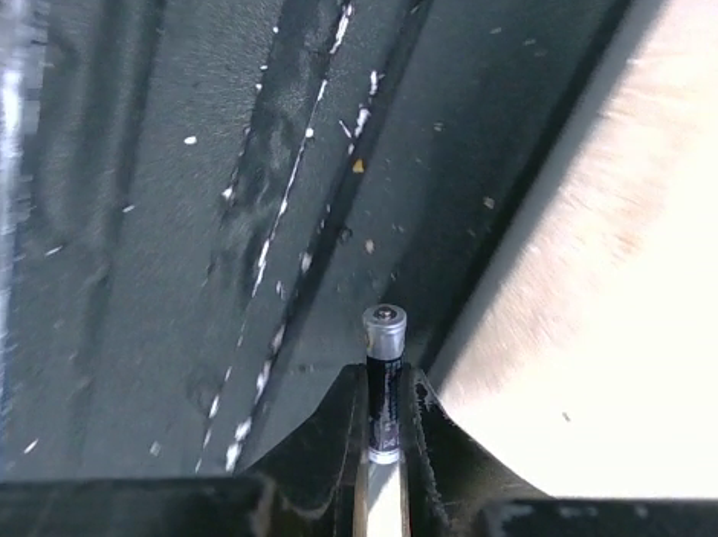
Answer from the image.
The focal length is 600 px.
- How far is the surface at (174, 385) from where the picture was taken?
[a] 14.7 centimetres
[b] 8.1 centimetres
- [a] 14.7 centimetres
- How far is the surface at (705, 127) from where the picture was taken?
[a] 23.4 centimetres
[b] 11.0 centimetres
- [b] 11.0 centimetres
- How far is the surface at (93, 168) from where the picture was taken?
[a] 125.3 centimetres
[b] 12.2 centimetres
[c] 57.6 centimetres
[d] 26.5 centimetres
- [b] 12.2 centimetres
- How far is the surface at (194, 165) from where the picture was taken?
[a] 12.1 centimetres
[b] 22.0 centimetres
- [a] 12.1 centimetres
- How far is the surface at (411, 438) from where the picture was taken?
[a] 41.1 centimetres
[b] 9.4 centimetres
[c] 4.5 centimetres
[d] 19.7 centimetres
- [b] 9.4 centimetres
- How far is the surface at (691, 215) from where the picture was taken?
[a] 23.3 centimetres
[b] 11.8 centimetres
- [b] 11.8 centimetres
